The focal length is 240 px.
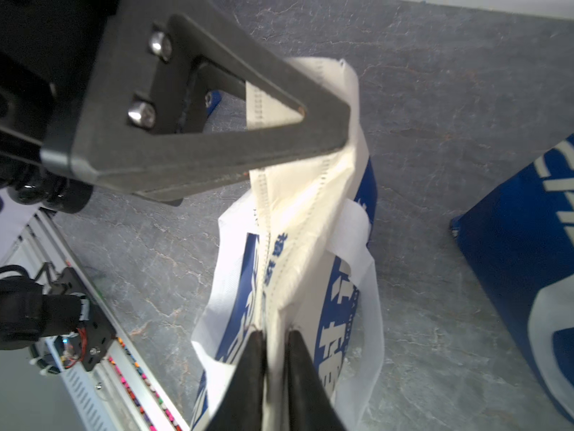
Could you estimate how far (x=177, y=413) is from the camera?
1.111 ft

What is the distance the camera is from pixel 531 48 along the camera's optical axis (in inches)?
13.30

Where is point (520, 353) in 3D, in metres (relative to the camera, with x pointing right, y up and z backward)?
(0.234, -0.130, -0.261)

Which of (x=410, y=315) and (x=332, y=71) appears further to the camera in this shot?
(x=410, y=315)

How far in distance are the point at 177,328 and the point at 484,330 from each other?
398mm

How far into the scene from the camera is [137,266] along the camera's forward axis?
426mm

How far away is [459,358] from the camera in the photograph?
0.272 m

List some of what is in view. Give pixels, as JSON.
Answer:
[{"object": "white handles", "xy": [366, 261]}]

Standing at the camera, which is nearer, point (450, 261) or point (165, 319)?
point (450, 261)

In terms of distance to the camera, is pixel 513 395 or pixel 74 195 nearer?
pixel 513 395

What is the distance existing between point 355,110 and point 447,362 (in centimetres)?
30.1

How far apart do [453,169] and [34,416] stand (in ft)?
2.491

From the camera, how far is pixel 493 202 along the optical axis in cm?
21.6

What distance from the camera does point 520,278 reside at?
20.3cm

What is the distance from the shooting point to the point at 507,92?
33.1 cm

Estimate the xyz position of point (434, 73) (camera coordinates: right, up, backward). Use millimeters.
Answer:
(217, 196, -366)

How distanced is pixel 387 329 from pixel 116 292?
44.8cm

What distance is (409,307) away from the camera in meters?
0.297
